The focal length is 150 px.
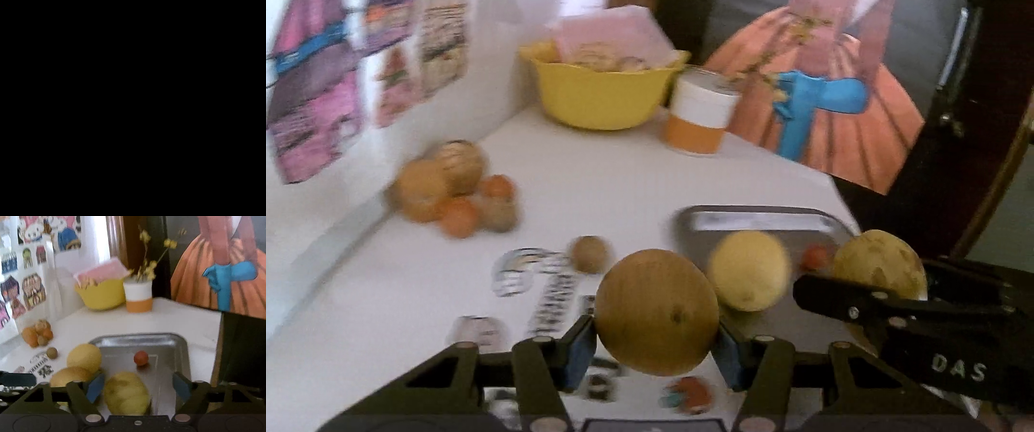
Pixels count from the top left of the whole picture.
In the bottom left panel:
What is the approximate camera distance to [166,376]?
0.215m

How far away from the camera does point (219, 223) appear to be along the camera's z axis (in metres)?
0.466

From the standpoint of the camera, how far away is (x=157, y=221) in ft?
1.987

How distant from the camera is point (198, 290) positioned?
0.666 metres

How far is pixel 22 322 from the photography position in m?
0.366

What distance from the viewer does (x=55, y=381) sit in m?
0.170

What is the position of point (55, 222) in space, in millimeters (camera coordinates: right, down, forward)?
(-272, -363, 390)

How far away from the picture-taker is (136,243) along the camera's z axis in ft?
1.930

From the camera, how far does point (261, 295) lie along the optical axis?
0.492 metres

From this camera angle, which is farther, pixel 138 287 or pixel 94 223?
pixel 94 223

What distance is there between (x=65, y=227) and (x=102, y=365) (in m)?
0.503

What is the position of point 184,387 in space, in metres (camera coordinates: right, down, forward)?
(0.036, 0.044, 0.095)

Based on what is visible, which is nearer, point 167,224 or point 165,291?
point 167,224

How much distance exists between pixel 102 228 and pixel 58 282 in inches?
11.53

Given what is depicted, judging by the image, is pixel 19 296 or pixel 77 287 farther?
pixel 77 287

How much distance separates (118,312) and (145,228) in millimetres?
458

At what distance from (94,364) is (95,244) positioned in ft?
1.788
